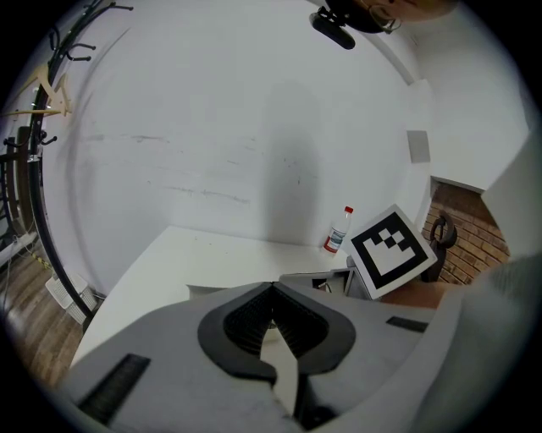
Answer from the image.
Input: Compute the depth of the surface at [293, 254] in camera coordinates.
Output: Roughly 47 centimetres.
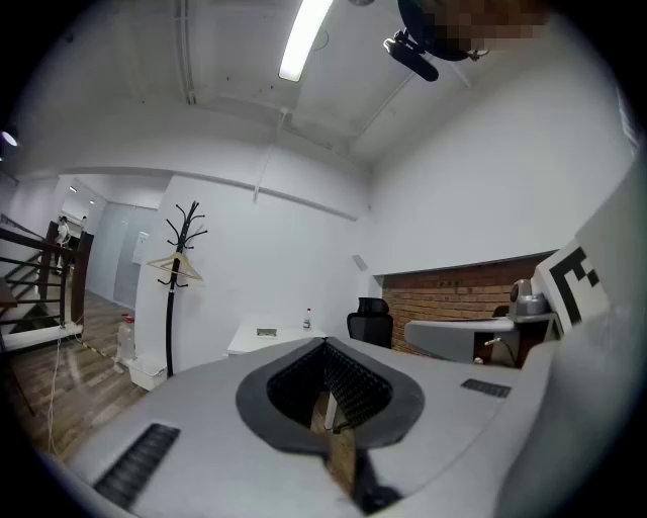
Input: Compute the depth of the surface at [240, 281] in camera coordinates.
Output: Roughly 139 centimetres.
